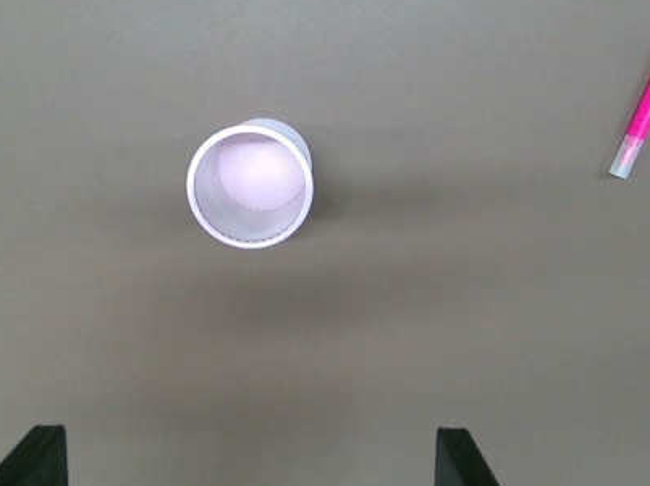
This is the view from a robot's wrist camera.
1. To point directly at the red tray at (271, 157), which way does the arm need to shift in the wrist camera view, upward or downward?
no red tray in this image
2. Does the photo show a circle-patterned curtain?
nope
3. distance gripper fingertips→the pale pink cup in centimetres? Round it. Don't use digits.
thirty-eight centimetres
